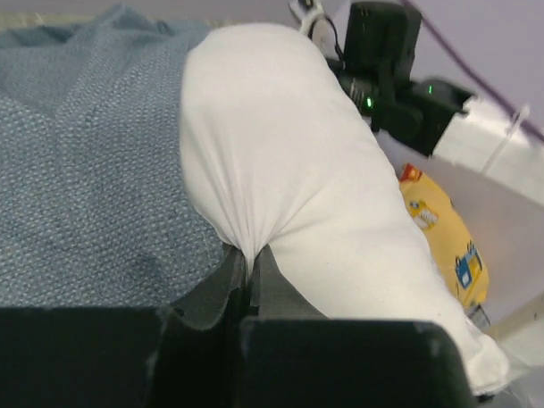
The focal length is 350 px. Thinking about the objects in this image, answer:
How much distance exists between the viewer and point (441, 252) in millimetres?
622

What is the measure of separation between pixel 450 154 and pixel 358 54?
0.452ft

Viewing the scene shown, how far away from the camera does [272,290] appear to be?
9.1 cm

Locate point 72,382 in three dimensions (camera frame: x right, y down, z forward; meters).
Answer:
(-0.017, 0.015, 0.029)

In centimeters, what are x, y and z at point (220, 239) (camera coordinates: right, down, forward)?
(-1.9, 1.3, 13.0)

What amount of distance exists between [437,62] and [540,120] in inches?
8.50

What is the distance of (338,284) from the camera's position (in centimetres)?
14.4

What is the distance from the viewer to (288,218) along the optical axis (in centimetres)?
14.3

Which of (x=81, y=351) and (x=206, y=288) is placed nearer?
(x=81, y=351)

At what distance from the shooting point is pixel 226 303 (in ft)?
0.269

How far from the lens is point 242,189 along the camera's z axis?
13.7cm

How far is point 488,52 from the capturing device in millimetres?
632

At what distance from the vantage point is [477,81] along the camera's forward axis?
0.656m

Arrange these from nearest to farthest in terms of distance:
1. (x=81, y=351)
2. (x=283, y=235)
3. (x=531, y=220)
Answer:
1. (x=81, y=351)
2. (x=283, y=235)
3. (x=531, y=220)

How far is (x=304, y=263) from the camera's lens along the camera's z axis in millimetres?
141

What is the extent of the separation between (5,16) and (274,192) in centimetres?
56.5

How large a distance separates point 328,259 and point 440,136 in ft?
0.861

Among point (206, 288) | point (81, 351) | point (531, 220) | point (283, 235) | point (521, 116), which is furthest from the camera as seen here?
point (531, 220)

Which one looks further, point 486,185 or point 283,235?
point 486,185

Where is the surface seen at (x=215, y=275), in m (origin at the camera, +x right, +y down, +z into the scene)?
(-0.017, 0.021, 0.103)

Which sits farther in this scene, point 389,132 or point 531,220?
point 531,220

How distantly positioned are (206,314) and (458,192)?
0.783 meters

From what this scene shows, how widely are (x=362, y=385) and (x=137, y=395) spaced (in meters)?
0.020
